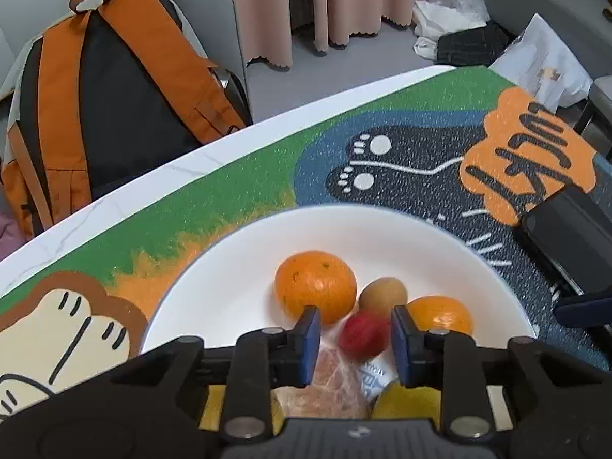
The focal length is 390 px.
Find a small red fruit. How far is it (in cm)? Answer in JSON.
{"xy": [363, 339], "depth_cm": 18.4}
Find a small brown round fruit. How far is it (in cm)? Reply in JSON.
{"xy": [386, 292], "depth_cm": 20.2}
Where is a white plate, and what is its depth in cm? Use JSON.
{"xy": [222, 297], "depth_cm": 20.0}
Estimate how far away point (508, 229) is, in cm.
26.2
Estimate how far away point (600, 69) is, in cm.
118.6
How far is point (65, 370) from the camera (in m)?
0.19
